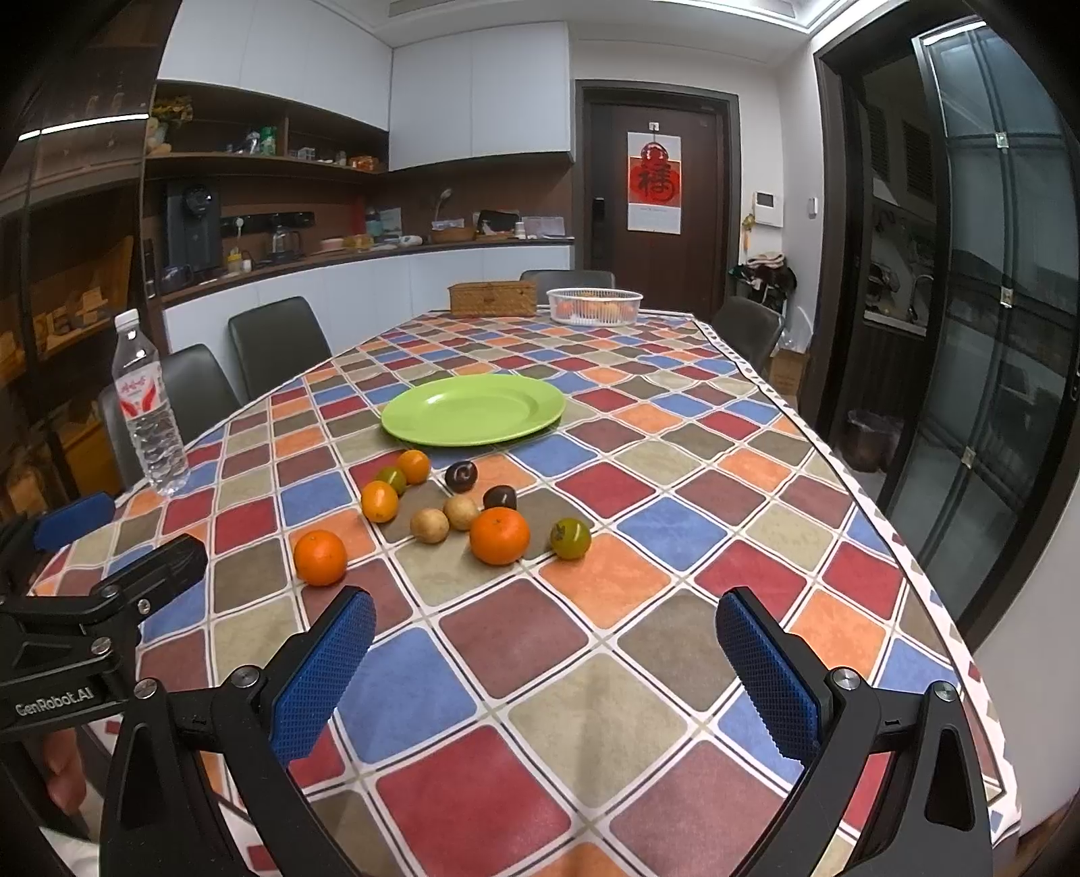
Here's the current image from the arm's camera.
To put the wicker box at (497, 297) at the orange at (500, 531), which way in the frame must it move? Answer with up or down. down
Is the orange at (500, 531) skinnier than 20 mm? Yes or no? No
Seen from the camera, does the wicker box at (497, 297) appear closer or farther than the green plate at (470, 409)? farther
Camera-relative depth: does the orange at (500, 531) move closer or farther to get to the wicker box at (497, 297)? farther
